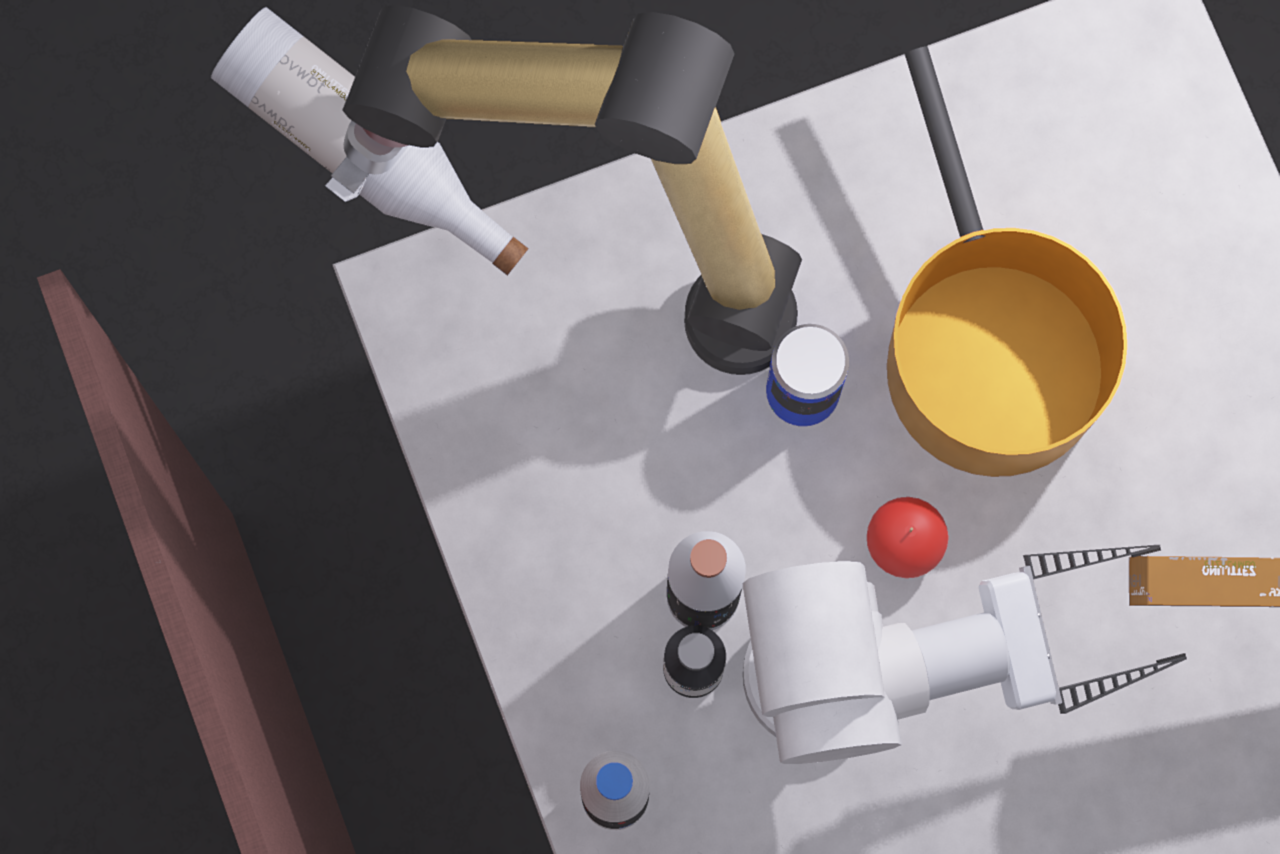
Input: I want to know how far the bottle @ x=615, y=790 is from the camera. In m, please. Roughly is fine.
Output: 2.5 m
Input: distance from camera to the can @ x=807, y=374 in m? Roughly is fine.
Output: 2.6 m
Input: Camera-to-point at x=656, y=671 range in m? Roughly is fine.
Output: 2.7 m
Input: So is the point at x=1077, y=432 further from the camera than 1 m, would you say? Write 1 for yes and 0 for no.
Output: 1
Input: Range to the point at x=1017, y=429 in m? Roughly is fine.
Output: 2.7 m
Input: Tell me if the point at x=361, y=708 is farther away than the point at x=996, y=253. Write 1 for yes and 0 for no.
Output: 1
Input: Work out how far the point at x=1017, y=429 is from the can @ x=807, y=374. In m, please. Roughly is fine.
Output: 0.2 m
